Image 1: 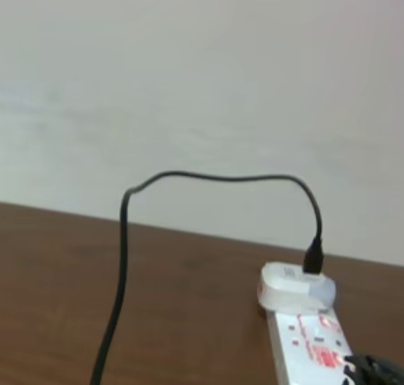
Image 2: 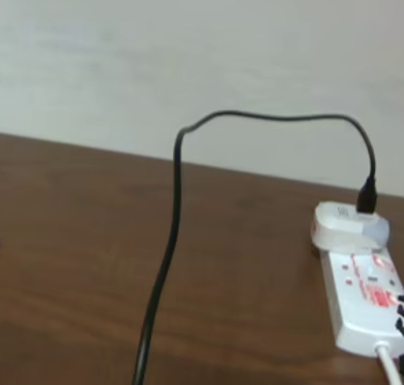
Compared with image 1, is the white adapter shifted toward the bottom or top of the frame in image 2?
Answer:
top
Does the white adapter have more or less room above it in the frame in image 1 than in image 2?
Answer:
more
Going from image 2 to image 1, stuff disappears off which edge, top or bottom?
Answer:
bottom
